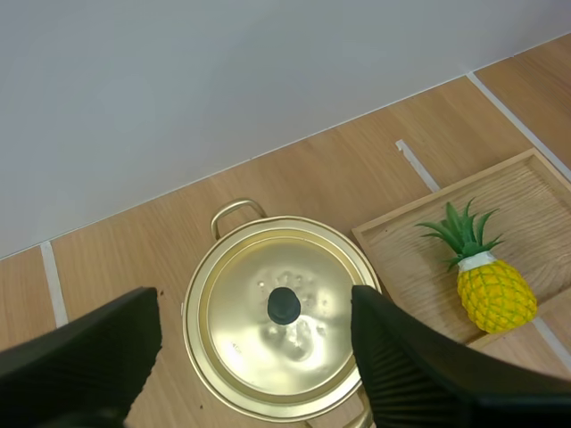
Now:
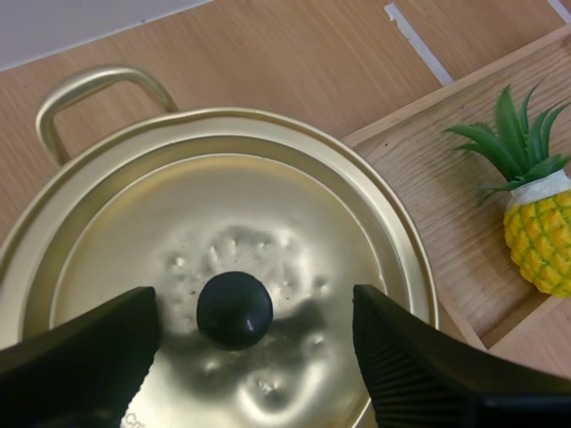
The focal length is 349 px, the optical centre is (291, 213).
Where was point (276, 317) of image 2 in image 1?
[302, 312]
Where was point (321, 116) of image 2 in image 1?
[348, 212]
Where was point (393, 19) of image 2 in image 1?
[400, 149]
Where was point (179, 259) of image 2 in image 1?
[262, 283]
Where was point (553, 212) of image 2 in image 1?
[477, 277]
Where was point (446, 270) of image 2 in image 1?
[420, 311]
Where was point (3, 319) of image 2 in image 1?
[192, 301]
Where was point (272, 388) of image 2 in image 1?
[297, 345]
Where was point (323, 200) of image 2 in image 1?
[331, 261]
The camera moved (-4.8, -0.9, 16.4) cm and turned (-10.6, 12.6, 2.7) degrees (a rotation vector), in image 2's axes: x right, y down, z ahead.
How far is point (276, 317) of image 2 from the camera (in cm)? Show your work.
Same point in image 1: (302, 312)
Lens distortion: small
With the camera's turn undone = (302, 312) rotated by (10.6, -12.6, -2.7) degrees = (228, 247)
Parallax in y = 247 - 317 = -70 px
Pixels from centre = 247 - 213 = 34 px
Depth = (focal length * move down - pixels from centre * move ahead) / parallax = (349 * (-0.9) - 34 * 16.4) / (-70) = (-314.1 - 557.6) / (-70) = -871.7 / (-70) = 12.5 cm
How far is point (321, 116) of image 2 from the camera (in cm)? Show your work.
Same point in image 1: (348, 212)
Lens distortion: small
With the camera's turn undone = (348, 212) rotated by (10.6, -12.6, -2.7) degrees = (269, 146)
Parallax in x = 269 - 321 = -52 px
Pixels from centre = 269 - 291 = -22 px
Depth = (focal length * move right - pixels from centre * move ahead) / parallax = (349 * (-4.8) - (-22) * 16.4) / (-52) = (-1675.2 - (-360.8)) / (-52) = -1314.4 / (-52) = 25.3 cm
